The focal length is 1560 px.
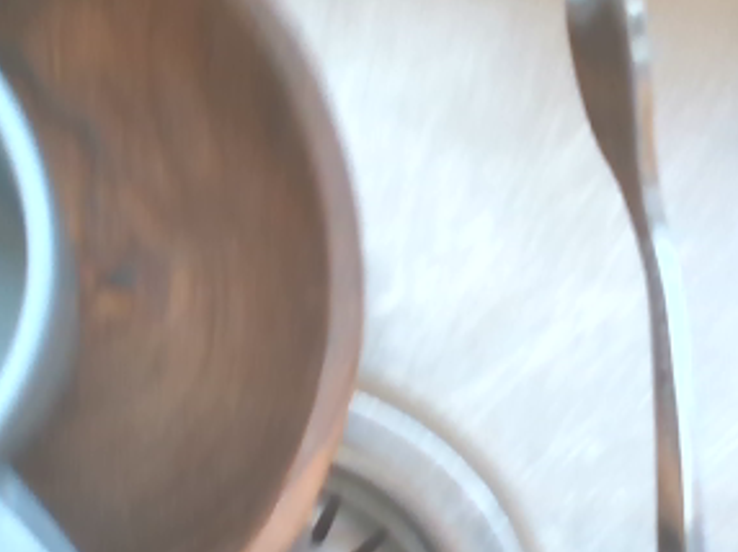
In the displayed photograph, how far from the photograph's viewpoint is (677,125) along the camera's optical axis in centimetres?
32.1

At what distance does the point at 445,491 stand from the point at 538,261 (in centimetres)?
5.0

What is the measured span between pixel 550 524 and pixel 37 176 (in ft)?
0.444

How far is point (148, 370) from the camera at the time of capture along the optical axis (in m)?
0.295

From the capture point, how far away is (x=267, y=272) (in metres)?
0.287

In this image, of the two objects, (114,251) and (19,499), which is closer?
(19,499)

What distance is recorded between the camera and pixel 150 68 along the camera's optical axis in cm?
29.4

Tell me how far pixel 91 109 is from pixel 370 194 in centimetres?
5.8

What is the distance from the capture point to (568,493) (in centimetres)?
30.8

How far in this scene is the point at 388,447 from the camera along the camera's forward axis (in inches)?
12.21

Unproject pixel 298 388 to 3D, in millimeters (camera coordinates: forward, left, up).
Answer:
(268, 12, -19)

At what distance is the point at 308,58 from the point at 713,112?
94 millimetres

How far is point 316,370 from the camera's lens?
10.25 inches

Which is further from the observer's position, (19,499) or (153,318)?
(153,318)

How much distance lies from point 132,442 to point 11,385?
8.2 centimetres

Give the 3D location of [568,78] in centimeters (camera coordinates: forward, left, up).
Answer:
(32.1, -4.0, 4.0)

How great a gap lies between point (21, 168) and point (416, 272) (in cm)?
11.1

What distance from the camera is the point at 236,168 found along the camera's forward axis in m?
0.291

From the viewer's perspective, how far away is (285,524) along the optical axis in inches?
9.84

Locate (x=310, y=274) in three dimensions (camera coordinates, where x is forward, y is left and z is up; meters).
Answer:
(0.271, 0.010, 0.000)

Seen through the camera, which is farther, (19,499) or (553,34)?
(553,34)
